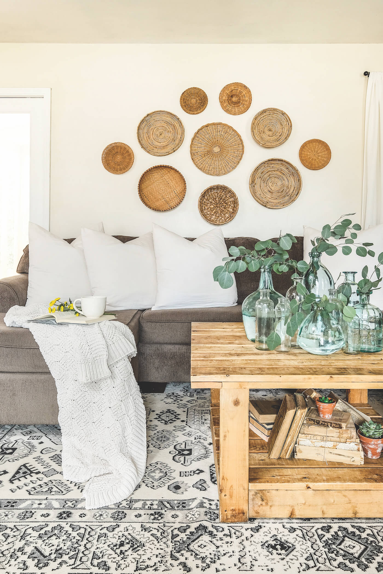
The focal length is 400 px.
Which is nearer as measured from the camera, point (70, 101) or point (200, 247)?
point (200, 247)

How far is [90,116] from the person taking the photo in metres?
3.23

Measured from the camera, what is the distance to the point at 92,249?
2.59 meters

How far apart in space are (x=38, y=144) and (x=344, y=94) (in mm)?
2489

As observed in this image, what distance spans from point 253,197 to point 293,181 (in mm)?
340

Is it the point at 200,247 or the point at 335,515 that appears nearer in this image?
the point at 335,515

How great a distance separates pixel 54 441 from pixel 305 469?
111cm

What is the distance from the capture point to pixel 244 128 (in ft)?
10.5

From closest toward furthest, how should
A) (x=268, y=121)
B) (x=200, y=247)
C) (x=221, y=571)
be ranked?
(x=221, y=571) < (x=200, y=247) < (x=268, y=121)

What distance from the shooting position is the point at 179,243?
103 inches

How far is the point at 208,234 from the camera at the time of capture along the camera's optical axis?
2729 millimetres

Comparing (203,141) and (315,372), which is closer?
(315,372)

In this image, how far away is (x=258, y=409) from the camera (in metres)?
1.49

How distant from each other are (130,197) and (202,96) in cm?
99

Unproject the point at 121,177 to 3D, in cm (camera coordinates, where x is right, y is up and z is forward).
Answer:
(-57, 89, 324)

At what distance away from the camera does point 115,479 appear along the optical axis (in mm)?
1431

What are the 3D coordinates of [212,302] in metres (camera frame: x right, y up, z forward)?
(0.13, -0.10, 2.50)

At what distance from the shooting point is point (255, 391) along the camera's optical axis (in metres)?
2.43

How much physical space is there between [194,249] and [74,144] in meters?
1.49

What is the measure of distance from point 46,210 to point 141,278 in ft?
4.01

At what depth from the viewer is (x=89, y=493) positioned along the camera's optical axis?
135 cm

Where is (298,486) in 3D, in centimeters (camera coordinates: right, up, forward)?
(32, -60, 120)

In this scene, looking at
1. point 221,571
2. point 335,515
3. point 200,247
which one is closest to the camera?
point 221,571
